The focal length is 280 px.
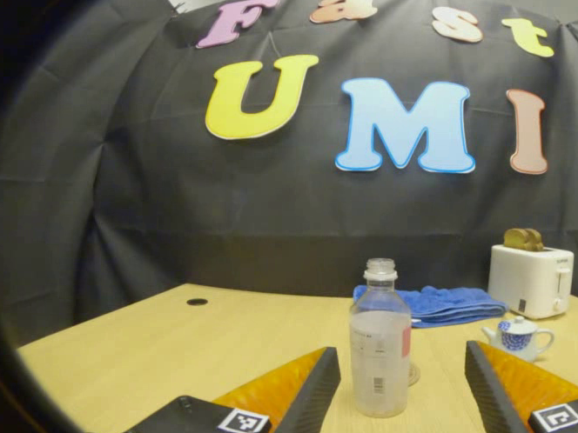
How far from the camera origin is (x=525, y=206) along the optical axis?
0.550 meters

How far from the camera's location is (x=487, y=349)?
0.098 m

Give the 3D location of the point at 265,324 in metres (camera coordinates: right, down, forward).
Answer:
(-0.066, 0.258, 0.564)

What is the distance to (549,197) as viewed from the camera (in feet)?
1.712

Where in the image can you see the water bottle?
[379, 340]

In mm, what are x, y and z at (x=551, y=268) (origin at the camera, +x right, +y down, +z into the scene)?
(519, 121, 364)

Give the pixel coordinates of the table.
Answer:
(167, 344)

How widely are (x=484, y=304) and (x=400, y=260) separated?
251mm

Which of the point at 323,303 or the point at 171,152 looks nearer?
the point at 323,303

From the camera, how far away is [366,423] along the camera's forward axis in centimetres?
22.1

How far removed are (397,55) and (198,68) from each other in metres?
0.772

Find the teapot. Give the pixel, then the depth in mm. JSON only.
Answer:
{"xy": [518, 338], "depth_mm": 243}

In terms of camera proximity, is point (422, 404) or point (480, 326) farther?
point (480, 326)

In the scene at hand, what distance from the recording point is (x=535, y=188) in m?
0.540

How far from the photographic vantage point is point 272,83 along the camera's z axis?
817 millimetres

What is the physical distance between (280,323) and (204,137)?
2.234 ft

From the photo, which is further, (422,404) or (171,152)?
(171,152)

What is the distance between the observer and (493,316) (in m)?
0.447

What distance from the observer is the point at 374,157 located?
0.683 meters

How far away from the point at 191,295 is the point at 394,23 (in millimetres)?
1188
